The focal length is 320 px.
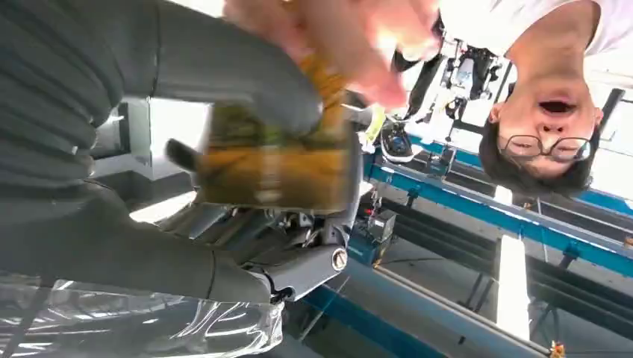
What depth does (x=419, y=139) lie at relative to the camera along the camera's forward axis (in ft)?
20.933

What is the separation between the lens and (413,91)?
1.682 metres

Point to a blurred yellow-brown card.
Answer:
(276, 160)
